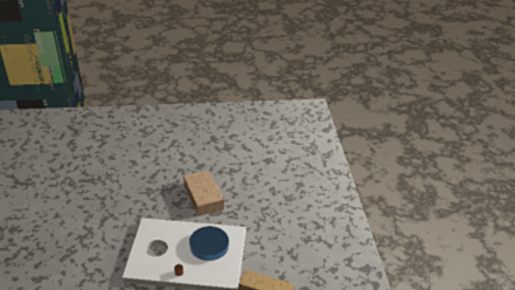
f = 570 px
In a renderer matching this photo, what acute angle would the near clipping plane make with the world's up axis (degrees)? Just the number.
38

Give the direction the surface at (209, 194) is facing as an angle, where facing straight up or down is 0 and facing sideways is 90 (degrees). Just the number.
0

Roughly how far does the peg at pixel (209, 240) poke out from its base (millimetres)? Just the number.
11

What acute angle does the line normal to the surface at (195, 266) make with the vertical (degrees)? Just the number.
1

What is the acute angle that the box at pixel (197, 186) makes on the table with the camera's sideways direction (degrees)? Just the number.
67

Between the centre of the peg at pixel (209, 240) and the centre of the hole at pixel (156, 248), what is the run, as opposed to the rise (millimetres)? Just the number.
72

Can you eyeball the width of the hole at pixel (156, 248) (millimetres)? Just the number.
31

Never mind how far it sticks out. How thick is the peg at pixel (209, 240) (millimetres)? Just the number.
54

